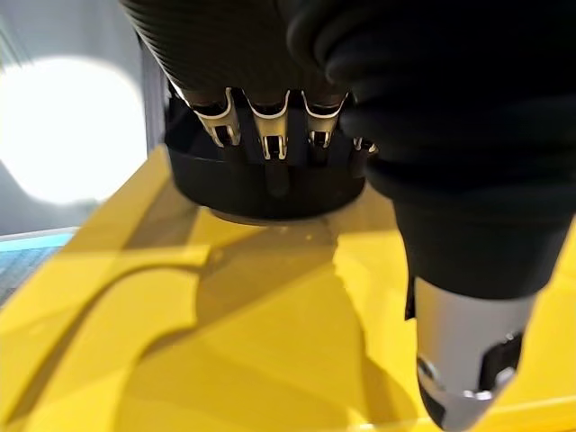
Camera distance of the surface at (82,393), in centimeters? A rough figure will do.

I'd estimate 11 cm.

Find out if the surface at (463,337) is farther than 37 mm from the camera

Yes.

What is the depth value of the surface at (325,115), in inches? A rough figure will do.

6 in from the camera.

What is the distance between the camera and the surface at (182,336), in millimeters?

Maybe 133 mm.

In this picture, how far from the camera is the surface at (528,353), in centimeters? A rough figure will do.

12 cm, roughly.

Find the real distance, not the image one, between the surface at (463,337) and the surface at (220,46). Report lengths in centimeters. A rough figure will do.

~9 cm

